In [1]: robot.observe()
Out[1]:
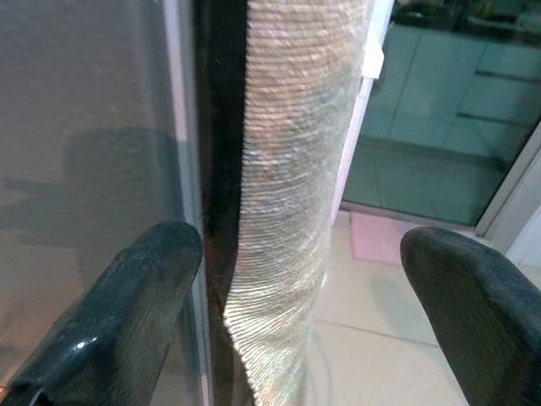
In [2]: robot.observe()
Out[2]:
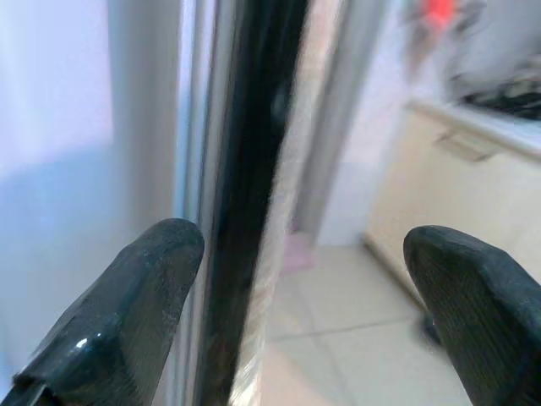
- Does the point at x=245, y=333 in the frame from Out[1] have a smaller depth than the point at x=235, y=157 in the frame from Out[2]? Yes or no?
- No.
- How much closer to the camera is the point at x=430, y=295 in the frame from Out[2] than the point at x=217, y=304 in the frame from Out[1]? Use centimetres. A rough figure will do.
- 3 centimeters.
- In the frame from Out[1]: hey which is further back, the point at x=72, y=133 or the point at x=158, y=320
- The point at x=72, y=133.
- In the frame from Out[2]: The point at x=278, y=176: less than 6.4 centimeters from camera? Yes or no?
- No.
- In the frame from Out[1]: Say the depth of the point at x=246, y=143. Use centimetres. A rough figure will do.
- 8 centimeters.
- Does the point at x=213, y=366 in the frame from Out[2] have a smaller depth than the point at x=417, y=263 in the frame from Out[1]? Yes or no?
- No.
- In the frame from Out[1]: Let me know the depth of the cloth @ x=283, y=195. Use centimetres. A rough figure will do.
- 10 centimeters.
